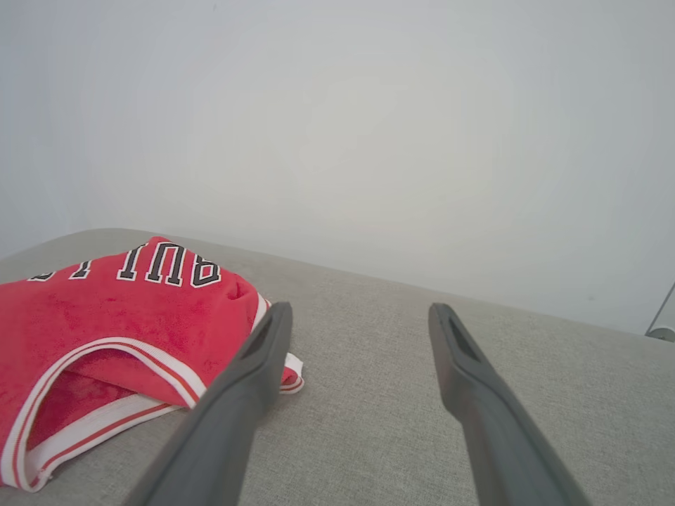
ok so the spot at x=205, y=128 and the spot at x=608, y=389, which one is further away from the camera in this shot spot at x=205, y=128
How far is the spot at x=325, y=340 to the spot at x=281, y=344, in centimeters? 25.2
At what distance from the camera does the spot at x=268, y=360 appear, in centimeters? 8.6
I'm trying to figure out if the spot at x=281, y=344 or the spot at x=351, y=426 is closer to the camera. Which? spot at x=281, y=344
